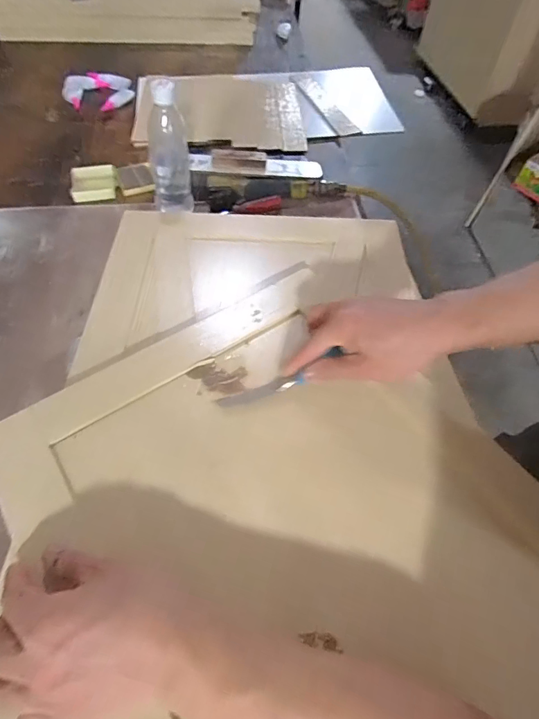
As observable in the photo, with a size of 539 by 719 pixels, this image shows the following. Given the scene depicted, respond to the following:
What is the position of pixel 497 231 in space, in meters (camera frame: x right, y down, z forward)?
(1.070, -0.604, 1.914)

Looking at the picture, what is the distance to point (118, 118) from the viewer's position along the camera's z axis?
0.857 m

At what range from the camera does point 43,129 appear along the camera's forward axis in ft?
2.711

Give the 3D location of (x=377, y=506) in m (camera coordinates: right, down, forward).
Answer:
(0.093, 0.127, 0.352)

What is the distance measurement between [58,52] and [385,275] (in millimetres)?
1063

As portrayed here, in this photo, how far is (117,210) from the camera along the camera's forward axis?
0.690 meters

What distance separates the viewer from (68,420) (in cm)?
38.1

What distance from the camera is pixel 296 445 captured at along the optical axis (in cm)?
38.1

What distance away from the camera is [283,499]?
353mm

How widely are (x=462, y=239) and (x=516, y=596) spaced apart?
2115 mm

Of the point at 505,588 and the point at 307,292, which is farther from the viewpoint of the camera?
the point at 307,292

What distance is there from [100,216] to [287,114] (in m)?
0.468

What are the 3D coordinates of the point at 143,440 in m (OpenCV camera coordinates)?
(-0.116, 0.075, 0.377)

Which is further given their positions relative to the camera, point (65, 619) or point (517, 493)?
point (517, 493)

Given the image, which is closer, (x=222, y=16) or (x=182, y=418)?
(x=182, y=418)

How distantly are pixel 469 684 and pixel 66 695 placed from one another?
0.267 m

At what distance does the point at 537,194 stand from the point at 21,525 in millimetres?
1946

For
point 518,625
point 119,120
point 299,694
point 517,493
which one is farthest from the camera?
point 119,120

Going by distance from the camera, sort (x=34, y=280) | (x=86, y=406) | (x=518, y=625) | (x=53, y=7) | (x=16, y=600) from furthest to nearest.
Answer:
1. (x=53, y=7)
2. (x=34, y=280)
3. (x=86, y=406)
4. (x=518, y=625)
5. (x=16, y=600)

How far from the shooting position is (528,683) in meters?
0.288

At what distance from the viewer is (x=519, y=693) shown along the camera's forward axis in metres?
0.285

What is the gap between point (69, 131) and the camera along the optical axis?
0.834 m

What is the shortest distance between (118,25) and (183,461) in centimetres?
117.9
